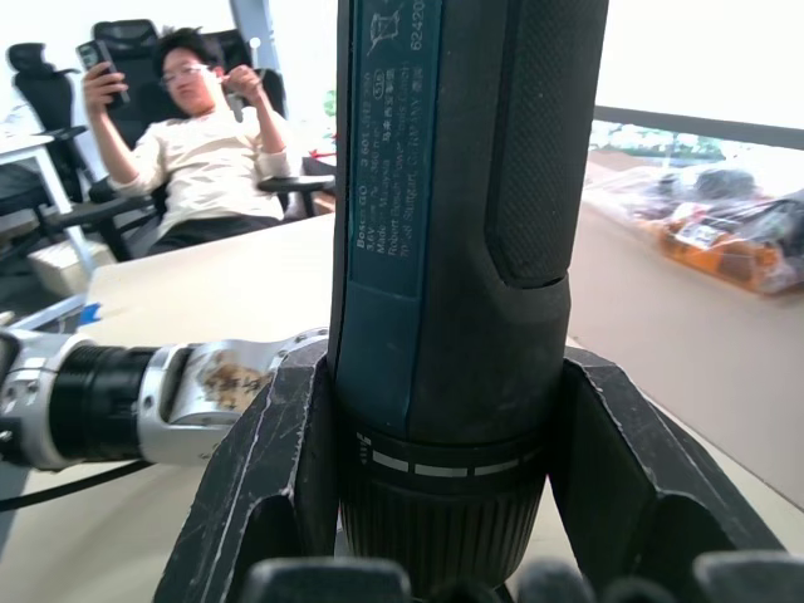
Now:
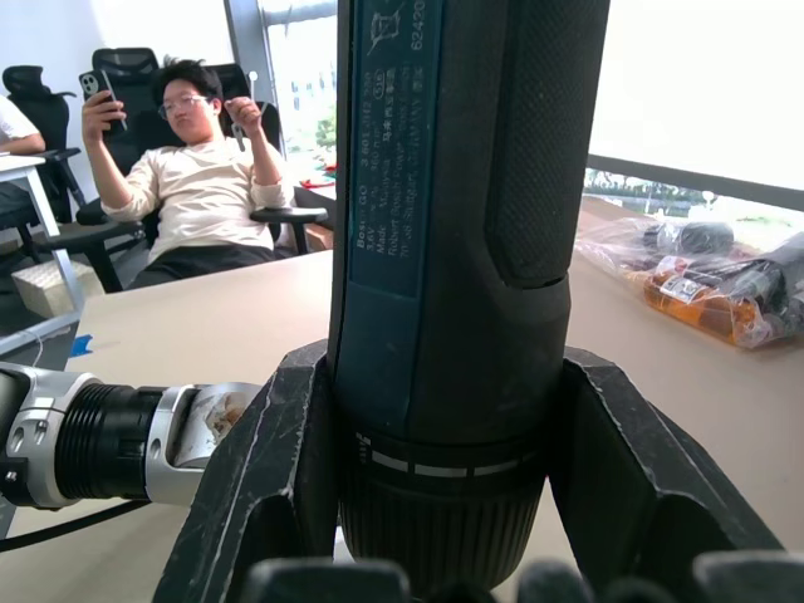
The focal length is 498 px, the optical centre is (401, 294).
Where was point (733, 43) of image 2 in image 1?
out of view
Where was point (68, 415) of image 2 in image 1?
[60, 374]
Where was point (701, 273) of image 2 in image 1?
[719, 218]
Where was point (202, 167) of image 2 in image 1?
[208, 139]
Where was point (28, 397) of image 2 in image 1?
[18, 358]
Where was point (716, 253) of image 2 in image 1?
[736, 197]
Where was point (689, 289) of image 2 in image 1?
[706, 235]
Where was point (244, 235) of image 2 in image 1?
[252, 206]
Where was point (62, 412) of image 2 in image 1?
[53, 372]
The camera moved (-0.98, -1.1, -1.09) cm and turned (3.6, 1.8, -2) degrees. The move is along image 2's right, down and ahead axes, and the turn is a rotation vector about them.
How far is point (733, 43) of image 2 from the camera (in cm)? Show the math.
Match in image 1: out of view, so can't triangulate
Estimated depth ~ 77.4 cm
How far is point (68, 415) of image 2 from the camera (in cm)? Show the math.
Match in image 1: (60, 374)
Lens distortion: small
Corrected for the turn = (60, 374) rotated by (-3.6, -1.8, 2) degrees = (29, 396)
Disparity in x = 29 - 68 = -39 px
Pixels from centre = 29 - 401 = -372 px
Depth = (focal length * move right - pixels from centre * move ahead) / disparity = (498 * (-0.98) - (-372) * (-1.09)) / (-39) = (-488.04 - 405.48) / (-39) = -893.52 / (-39) = 22.9 cm
